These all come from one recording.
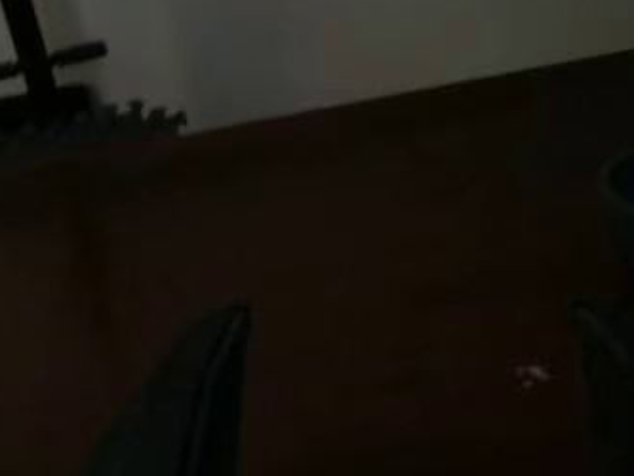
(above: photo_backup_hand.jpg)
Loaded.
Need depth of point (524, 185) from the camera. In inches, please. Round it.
Roughly 20 in from the viewpoint.
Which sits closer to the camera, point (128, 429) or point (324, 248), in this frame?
Closer: point (128, 429)
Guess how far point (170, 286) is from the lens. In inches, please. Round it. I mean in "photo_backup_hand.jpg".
Roughly 17 in.
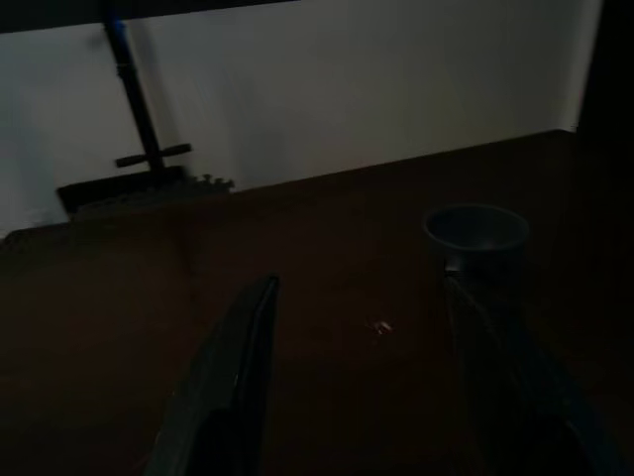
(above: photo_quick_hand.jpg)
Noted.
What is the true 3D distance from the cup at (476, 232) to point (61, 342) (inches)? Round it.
roughly 16 in
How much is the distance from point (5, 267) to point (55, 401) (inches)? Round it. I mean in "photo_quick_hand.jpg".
Somewhere around 11 in.
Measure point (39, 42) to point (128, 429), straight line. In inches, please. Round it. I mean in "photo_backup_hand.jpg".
Approximately 52 in.
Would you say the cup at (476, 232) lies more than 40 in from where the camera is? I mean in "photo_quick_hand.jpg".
No
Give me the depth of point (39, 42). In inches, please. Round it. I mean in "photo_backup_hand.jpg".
The depth is 50 in.
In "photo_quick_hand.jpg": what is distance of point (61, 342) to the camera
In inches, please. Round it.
About 14 in.
